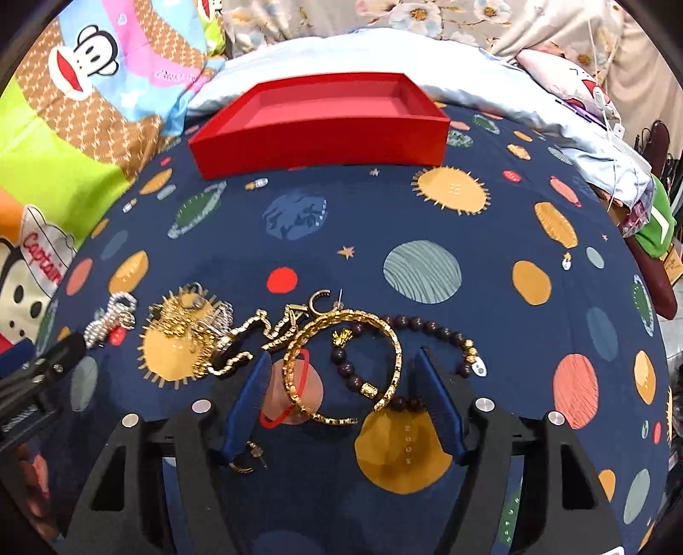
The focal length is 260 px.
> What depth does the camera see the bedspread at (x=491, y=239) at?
approx. 0.170 m
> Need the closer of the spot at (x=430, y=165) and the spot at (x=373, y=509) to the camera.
the spot at (x=373, y=509)
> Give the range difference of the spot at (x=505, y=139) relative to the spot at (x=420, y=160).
approx. 0.059 m
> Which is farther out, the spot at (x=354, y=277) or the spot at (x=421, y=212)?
the spot at (x=421, y=212)
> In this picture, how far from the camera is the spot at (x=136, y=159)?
approx. 0.293 m
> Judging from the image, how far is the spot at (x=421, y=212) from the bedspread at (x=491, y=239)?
approx. 0.056 m
